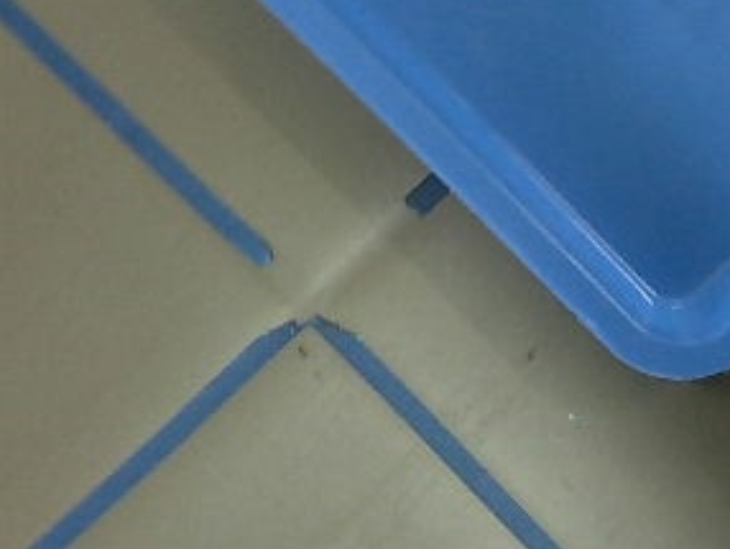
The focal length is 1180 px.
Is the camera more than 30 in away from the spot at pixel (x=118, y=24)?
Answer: Nope.
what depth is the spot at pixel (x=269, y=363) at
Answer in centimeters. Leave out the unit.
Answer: 47.8
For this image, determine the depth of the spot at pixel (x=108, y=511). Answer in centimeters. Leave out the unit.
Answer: 49.8
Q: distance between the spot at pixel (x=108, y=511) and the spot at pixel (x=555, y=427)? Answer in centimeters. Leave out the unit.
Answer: 18.3
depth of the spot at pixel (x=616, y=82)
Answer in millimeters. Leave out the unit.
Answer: 438
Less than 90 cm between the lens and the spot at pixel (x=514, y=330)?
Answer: Yep.
